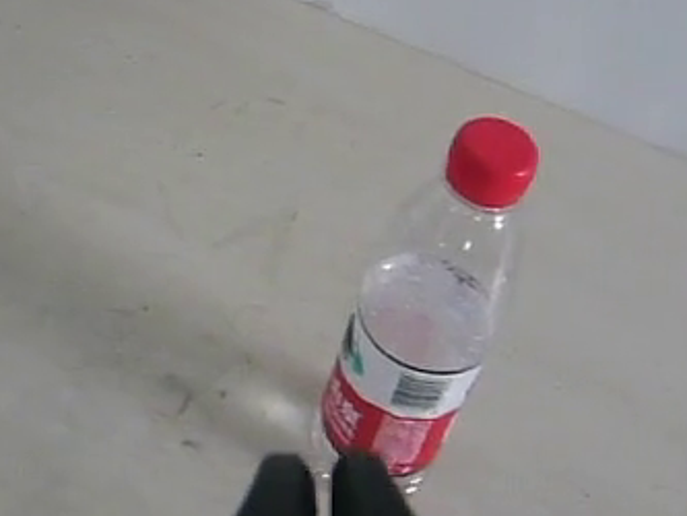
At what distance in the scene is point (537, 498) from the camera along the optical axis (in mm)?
534

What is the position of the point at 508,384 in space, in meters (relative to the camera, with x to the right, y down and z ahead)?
(0.094, 0.072, 0.581)

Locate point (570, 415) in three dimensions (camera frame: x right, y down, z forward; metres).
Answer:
(0.128, 0.089, 0.574)

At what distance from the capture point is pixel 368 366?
437mm

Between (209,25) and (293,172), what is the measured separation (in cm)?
15.6

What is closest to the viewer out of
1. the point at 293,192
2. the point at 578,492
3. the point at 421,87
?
the point at 578,492

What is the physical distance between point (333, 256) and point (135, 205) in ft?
0.406

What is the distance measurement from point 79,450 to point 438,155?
323mm

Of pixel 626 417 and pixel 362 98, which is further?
pixel 362 98

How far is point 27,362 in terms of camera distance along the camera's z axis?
528 mm

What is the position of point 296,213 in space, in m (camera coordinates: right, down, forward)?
(-0.030, -0.028, 0.636)

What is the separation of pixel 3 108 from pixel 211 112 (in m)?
0.132

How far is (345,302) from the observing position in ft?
1.957

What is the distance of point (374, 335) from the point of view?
1.401 ft

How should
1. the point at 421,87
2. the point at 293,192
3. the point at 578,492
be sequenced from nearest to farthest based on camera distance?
the point at 578,492 → the point at 293,192 → the point at 421,87

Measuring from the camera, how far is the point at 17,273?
0.563 metres

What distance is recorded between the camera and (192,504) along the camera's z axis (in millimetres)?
495

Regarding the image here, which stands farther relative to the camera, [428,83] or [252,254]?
[428,83]

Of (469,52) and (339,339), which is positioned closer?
(339,339)

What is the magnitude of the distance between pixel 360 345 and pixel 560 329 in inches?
8.58

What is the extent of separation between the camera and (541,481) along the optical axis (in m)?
0.541

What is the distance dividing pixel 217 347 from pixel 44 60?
0.843 ft

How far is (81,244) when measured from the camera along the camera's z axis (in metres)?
0.586
